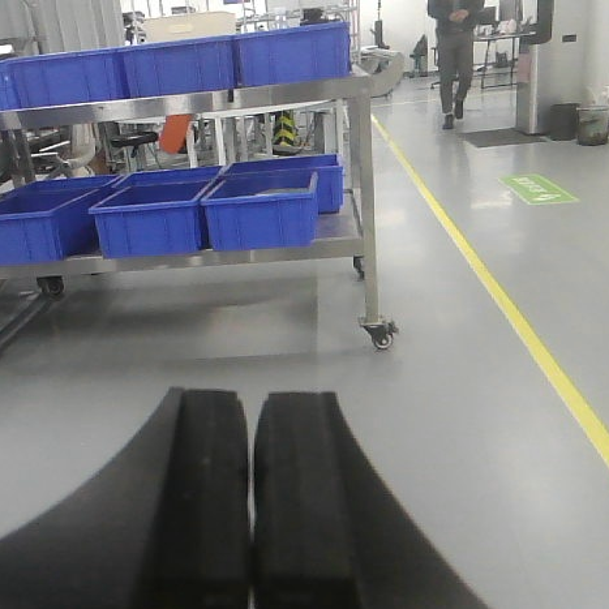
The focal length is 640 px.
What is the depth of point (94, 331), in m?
2.56
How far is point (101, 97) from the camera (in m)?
2.01
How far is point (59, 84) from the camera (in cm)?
202.4
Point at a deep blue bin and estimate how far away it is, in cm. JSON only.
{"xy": [304, 52], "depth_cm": 193.3}
